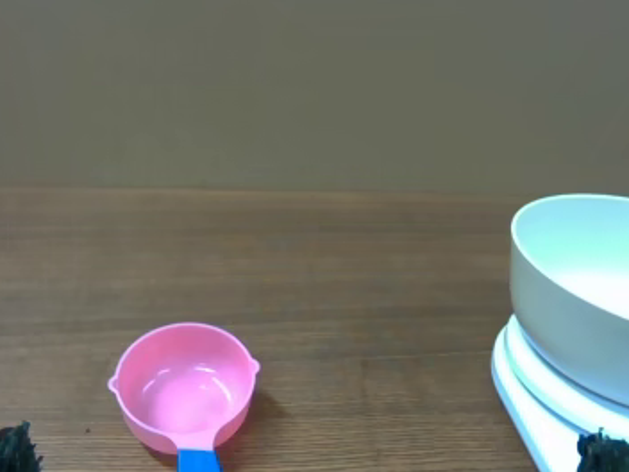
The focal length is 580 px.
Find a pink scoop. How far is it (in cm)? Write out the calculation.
Pixel: (183, 381)
Edge pixels: (136, 435), (233, 338)
Apparent size = √((233 − 136)² + (435 − 338)²) = 137 px
Real size ≈ 7.5 cm
Distance from the camera = focal length × real size ÷ apparent size = 580 × 7.5 ÷ 137 = 31.8 cm
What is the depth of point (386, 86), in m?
0.58
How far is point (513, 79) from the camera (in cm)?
58.7
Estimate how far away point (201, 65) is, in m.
0.55
